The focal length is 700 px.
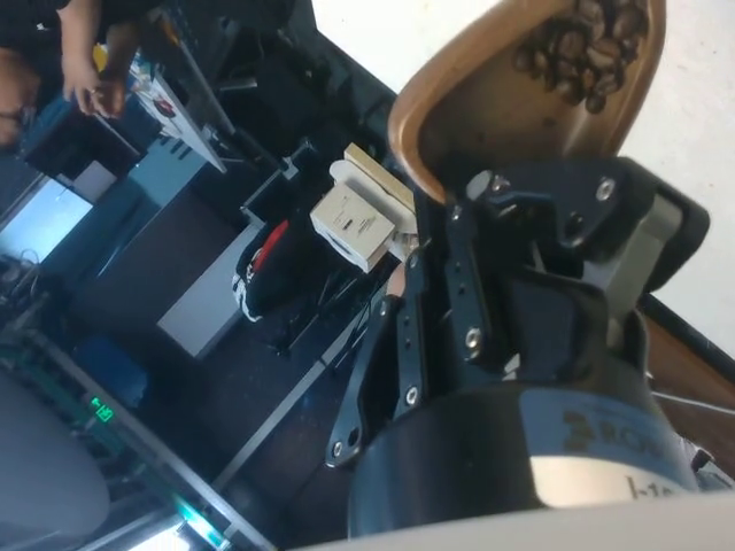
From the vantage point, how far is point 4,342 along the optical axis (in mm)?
4141

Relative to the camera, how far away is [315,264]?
2633mm

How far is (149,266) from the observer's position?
4515 millimetres

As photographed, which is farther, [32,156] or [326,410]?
[326,410]

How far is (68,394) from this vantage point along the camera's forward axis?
4191 mm

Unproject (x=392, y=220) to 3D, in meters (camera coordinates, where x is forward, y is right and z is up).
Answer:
(1.365, 0.043, 0.130)

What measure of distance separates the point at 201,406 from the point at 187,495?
22.44 inches

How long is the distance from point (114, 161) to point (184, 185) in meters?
1.43

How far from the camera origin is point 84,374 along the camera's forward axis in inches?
168.29

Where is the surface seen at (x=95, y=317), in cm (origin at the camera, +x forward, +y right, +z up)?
(449.3, -175.3, -19.1)

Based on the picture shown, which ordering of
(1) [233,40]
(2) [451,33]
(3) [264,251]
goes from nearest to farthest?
(2) [451,33], (3) [264,251], (1) [233,40]

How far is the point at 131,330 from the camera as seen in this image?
452.3 cm

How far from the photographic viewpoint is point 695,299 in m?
0.65

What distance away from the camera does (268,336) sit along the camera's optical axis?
440.2 cm

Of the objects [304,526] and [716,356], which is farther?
[304,526]

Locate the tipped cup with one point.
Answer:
[539,84]

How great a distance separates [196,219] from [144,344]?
2.880 ft

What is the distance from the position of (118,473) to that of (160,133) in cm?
206.9
